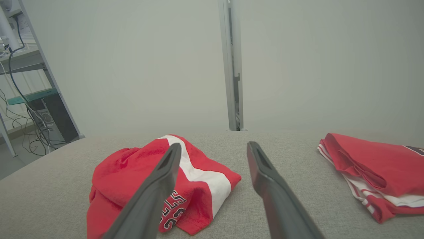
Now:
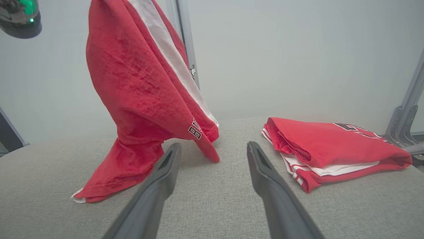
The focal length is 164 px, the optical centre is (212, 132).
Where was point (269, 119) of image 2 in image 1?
[329, 134]
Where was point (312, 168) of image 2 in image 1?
[386, 196]
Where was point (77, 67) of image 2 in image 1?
[132, 71]
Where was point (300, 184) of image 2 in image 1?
[371, 212]
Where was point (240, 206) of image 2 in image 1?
hidden
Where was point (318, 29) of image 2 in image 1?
[380, 39]
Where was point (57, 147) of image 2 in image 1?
[113, 143]
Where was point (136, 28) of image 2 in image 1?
moved
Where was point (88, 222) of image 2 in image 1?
hidden
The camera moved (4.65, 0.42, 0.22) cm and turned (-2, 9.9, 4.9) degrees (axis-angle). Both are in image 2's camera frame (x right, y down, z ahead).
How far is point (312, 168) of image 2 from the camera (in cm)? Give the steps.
Match in image 1: (386, 196)
Lens distortion: too large to triangulate
Estimated depth ≈ 23.5 cm
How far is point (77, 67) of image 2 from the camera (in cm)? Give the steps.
Match in image 1: (132, 71)
Lens distortion: small
Corrected for the turn = (132, 71) rotated by (2, -9.9, -4.9) degrees = (86, 66)
Parallax in x = 86 − 77 = 9 px, too small to triangulate
Estimated depth ≈ 68.1 cm
